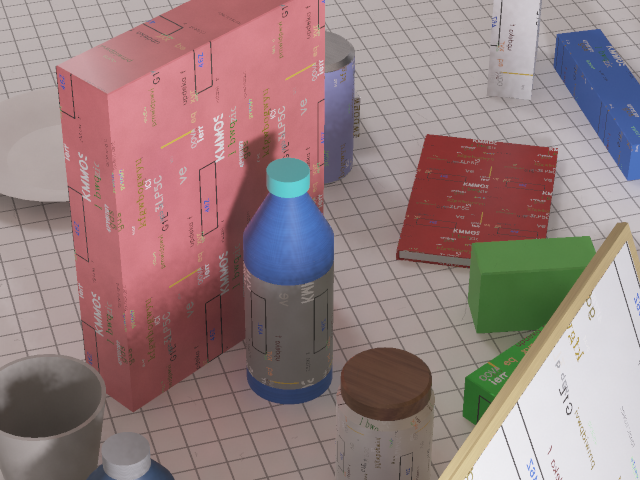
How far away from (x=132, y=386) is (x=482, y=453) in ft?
1.255

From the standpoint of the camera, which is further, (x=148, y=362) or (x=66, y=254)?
(x=66, y=254)

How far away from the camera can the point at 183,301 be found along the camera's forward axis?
1.270 metres

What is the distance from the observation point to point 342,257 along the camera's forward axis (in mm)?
1434

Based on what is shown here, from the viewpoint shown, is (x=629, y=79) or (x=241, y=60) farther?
(x=629, y=79)

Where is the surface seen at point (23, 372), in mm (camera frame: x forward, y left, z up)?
(1211, 206, -92)

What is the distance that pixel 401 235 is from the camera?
4.725 ft

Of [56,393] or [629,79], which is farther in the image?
[629,79]

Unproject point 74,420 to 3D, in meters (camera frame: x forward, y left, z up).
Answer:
(1.230, 0.173, -0.128)

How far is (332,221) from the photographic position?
147.3 cm

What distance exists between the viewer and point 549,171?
1.515 metres

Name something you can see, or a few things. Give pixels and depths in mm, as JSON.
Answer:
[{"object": "jar", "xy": [384, 417], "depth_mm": 1146}, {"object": "book", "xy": [475, 198], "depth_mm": 1482}]

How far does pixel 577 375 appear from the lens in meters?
1.055

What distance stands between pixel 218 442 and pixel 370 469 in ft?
0.452

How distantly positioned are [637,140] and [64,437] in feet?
1.998

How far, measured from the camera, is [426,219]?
1.458 m

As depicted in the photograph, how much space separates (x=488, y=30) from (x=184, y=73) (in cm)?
62.8

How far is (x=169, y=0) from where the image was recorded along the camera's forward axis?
69.76 inches
